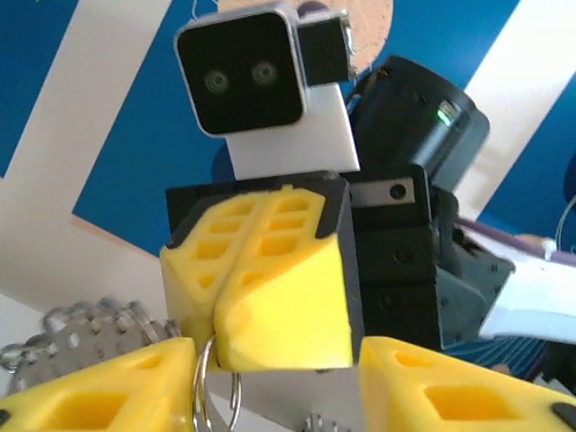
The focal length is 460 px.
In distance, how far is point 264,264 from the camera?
0.111 metres

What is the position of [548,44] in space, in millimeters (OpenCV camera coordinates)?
(364, -239, 631)

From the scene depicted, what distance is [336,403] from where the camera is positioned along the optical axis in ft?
2.586

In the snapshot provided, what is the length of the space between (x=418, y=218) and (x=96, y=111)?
1.925ft

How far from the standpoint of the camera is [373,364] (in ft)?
0.276

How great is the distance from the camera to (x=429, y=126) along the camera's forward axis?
22.7 cm

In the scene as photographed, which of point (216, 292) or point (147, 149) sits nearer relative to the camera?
point (216, 292)

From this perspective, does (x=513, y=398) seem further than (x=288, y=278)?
No

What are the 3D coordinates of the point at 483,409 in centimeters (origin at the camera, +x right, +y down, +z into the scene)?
(3.1, 3.0, 7.4)

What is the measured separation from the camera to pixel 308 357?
10.9cm

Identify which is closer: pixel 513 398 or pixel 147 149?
pixel 513 398

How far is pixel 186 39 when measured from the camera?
0.153 meters

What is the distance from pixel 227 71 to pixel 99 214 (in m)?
0.588

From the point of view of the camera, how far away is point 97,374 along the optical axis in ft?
0.248

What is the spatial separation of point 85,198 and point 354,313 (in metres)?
0.634

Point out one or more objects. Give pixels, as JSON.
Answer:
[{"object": "keyring", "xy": [209, 405]}]

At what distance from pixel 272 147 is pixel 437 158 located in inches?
3.92

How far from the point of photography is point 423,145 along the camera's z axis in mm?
229
